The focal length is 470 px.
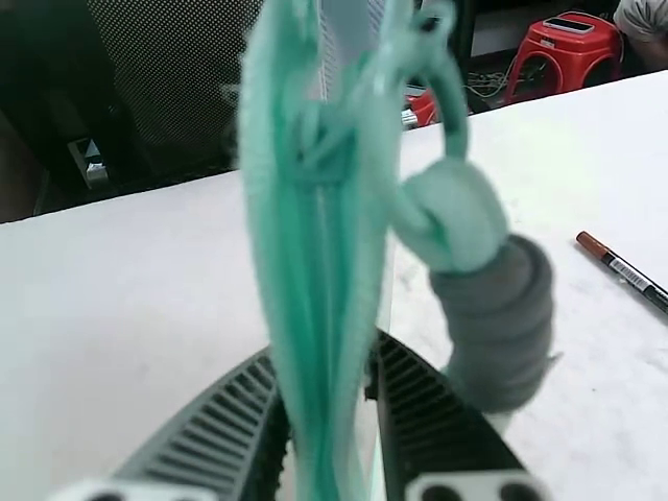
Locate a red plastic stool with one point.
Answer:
(570, 53)

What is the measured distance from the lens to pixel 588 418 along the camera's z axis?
239 mm

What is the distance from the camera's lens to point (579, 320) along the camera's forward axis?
28.5cm

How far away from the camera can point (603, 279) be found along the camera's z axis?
1.011ft

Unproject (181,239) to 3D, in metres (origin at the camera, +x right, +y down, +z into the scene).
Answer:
(-0.125, -0.009, 0.377)

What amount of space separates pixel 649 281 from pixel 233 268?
0.910 feet

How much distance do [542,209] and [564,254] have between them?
5.1 cm

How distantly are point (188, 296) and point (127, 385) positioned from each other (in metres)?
0.070

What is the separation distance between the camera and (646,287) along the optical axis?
29.5 centimetres

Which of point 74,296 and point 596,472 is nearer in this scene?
point 596,472

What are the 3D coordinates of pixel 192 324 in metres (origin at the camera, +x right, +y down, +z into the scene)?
(-0.095, 0.048, 0.312)

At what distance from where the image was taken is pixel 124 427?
263mm

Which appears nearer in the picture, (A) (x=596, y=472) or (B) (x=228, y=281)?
(A) (x=596, y=472)

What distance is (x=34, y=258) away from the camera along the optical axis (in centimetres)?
38.8

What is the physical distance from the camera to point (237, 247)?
0.360 metres

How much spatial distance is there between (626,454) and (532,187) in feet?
0.732

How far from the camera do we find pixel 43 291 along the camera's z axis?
1.170 ft
